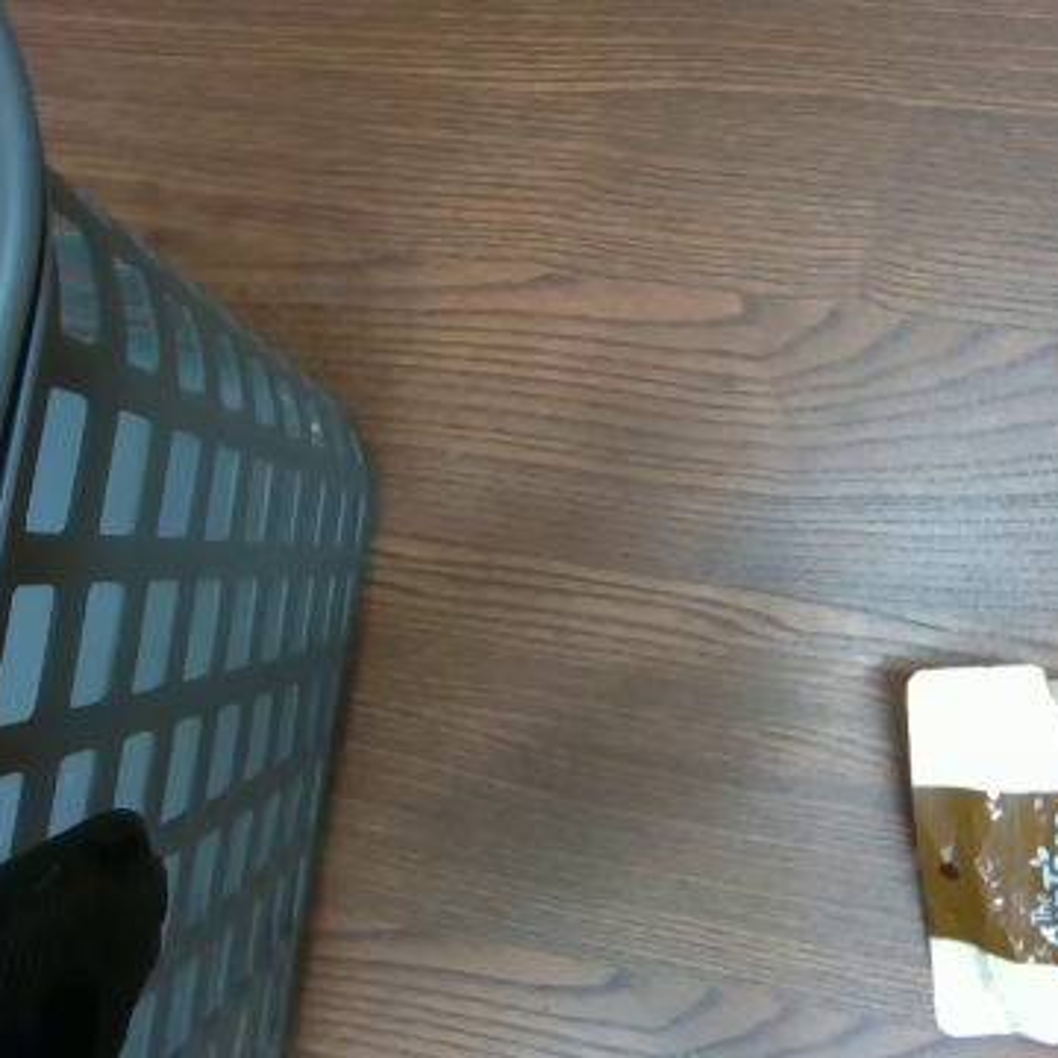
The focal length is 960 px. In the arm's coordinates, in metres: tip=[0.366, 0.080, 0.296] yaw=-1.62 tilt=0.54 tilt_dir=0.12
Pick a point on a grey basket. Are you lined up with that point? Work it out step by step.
Grey basket: at (30, 483)
Where the gripper would land: (699, 669)
Gap right in the image ~ -0.109 m
Gap up in the image ~ 0.046 m
Image right, in the arm's axes = (cos(yaw), sin(yaw)) = (cos(-1.62), sin(-1.62)) = (-0.049, -0.999)
Image up, in the arm's axes = (-sin(yaw), cos(yaw)) = (0.999, -0.049)
Move = gap right * image right + gap up * image up = -0.109 * (-0.049, -0.999) + 0.046 * (0.999, -0.049) = (0.051, 0.107) m
New position = tip + move = (0.366, 0.080) + (0.051, 0.107) = (0.417, 0.187) m
Distance to move = sqrt(0.051**2 + 0.107**2) = 0.119 m
Lined up (within 0.02 m)? 0.119 >= 0.02, so no
